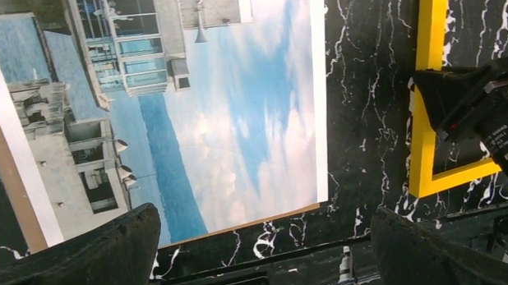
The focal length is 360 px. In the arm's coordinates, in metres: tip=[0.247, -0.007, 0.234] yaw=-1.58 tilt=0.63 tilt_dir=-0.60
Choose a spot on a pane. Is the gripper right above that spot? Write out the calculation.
Pane: pixel (149, 46)
Spot straight below the gripper: (180, 110)
Error right in the picture ≈ -0.023 m
Error up in the picture ≈ 0.057 m
Picture right, in the arm's axes = (cos(yaw), sin(yaw)) = (cos(-1.58), sin(-1.58)) = (-0.009, -1.000)
Picture up, in the arm's axes = (-sin(yaw), cos(yaw)) = (1.000, -0.009)
Move = error right × picture right + error up × picture up = -0.023 × (-0.009, -1.000) + 0.057 × (1.000, -0.009) = (0.057, 0.022) m
New position = tip + move = (0.247, -0.007) + (0.057, 0.022) = (0.304, 0.015) m
Distance to move = √(0.057² + 0.022²) = 0.061 m
Lined up (within 0.02 m)? 0.061 ≥ 0.02, so no
